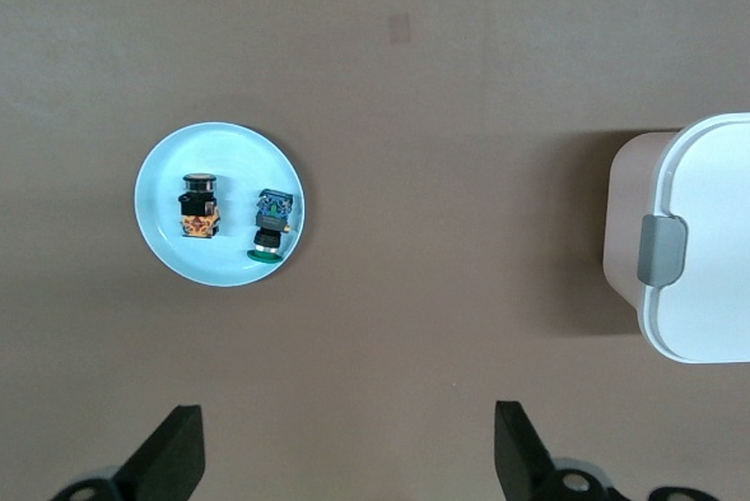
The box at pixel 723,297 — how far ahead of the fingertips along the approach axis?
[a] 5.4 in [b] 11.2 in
b
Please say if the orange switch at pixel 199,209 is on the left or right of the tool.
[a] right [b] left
b
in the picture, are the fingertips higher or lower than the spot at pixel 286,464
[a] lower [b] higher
b
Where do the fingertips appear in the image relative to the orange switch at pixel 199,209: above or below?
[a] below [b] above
a
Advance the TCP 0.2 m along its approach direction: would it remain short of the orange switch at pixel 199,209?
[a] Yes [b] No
a
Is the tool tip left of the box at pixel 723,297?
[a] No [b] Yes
b
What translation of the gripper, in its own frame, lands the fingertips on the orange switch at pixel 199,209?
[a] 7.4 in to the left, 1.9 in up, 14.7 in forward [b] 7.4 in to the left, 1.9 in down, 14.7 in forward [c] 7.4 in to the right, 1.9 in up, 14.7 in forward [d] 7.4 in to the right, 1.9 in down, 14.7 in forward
a
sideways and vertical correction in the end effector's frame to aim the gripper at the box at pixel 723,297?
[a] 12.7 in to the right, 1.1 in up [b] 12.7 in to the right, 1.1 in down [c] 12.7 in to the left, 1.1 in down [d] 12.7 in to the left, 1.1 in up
b
